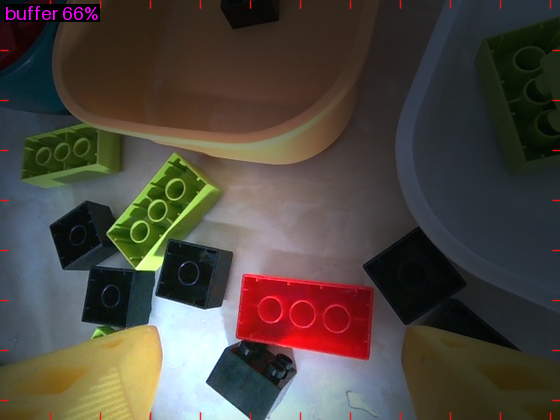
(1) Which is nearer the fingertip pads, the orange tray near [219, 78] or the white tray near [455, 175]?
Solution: white tray
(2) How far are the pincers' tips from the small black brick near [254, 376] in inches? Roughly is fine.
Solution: 3
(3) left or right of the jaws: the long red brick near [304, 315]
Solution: right
